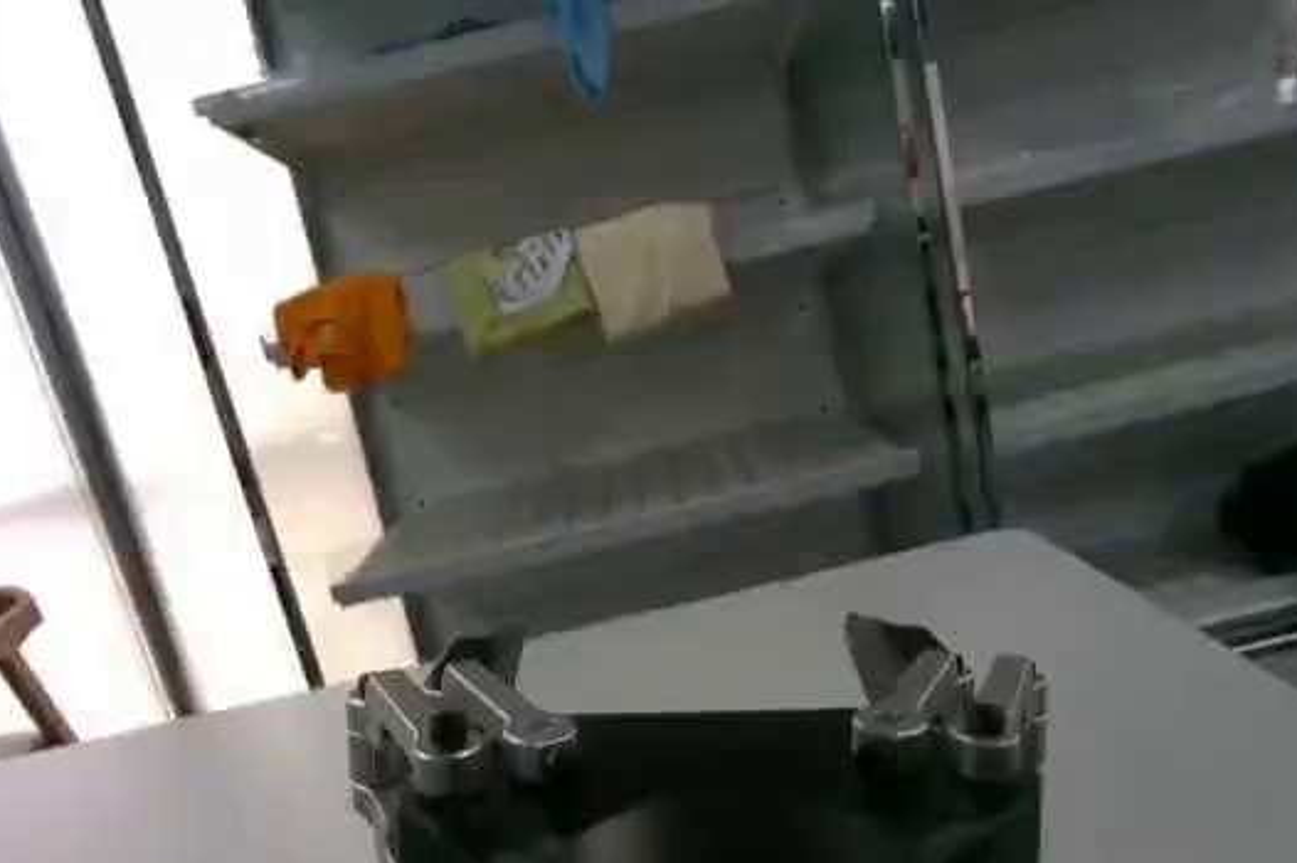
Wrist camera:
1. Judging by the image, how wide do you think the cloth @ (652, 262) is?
approx. 0.183 m
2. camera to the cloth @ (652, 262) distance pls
approx. 1.148 m
